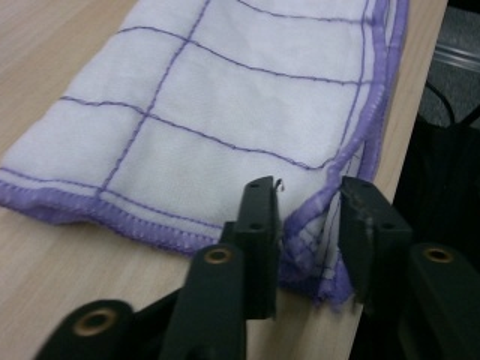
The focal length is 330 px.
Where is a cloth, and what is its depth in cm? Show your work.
Position in the image: (230, 93)
Opposite edges: (69, 87), (379, 153)
Span in pixels = √((379 − 69)² + (153 − 87)²) = 317 px
True span ≈ 13.2 cm
Distance from the camera = focal length × true span / span in pixels = 330 × 13.2 / 317 = 13.7 cm
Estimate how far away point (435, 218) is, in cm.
22.7
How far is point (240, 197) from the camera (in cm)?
12.6
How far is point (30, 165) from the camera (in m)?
0.115
